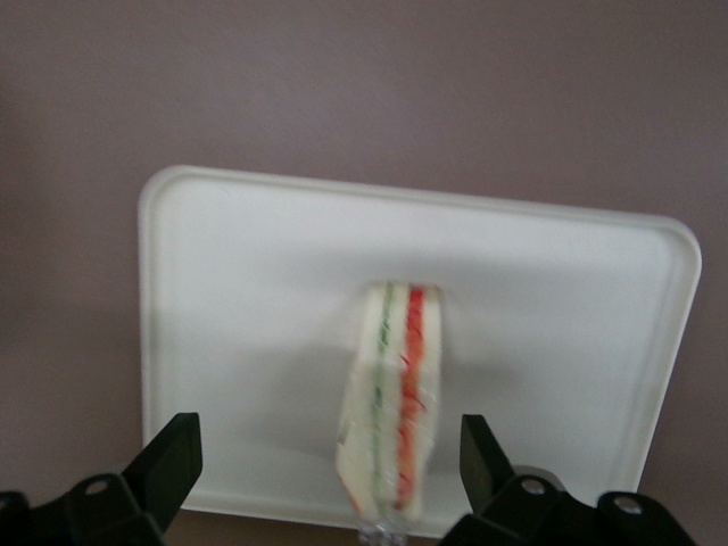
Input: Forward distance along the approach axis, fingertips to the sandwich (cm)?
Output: Roughly 9.5 centimetres ahead of the tips.
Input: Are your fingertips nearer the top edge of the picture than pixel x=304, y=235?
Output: No.
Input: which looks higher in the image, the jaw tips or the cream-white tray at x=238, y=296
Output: In the image, the cream-white tray at x=238, y=296 appears higher than the jaw tips.
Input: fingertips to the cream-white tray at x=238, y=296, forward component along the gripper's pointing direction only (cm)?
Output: Around 16.0 centimetres to go.
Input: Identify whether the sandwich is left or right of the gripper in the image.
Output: Right, that's it.
